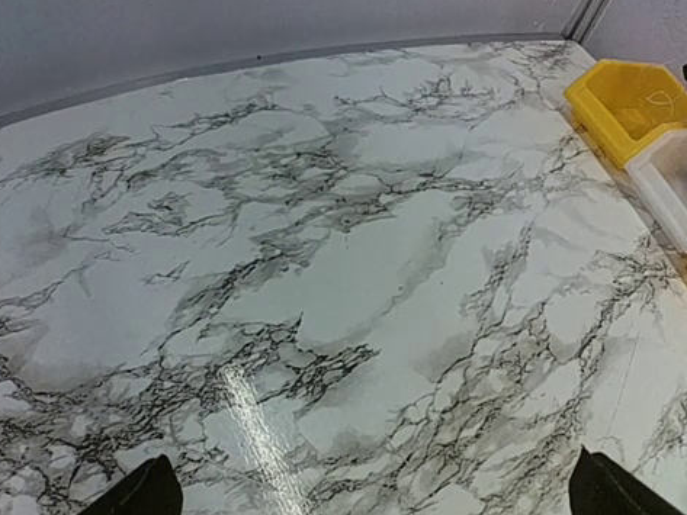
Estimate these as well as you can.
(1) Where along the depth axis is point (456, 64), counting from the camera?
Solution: around 547 mm
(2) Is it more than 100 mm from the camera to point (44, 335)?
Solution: yes
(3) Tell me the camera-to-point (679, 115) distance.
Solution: around 523 mm
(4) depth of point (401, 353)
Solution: around 331 mm
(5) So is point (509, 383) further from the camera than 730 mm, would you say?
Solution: no
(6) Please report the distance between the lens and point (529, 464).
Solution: around 298 mm
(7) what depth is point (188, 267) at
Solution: around 339 mm
